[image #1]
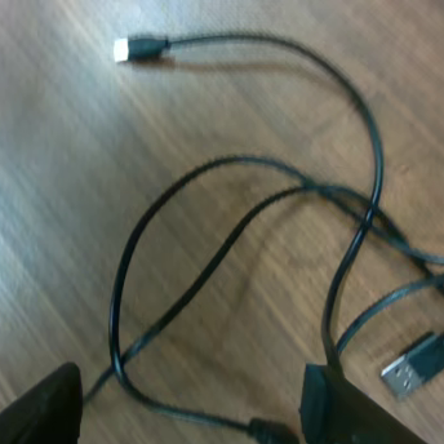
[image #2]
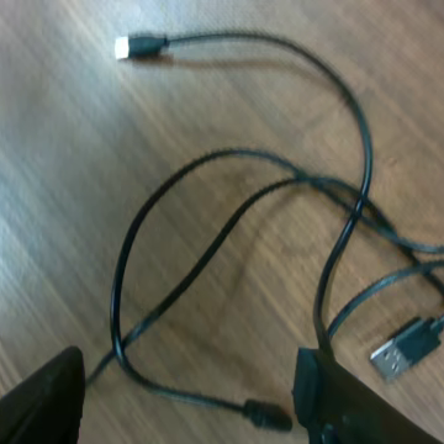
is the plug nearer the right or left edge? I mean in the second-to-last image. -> right
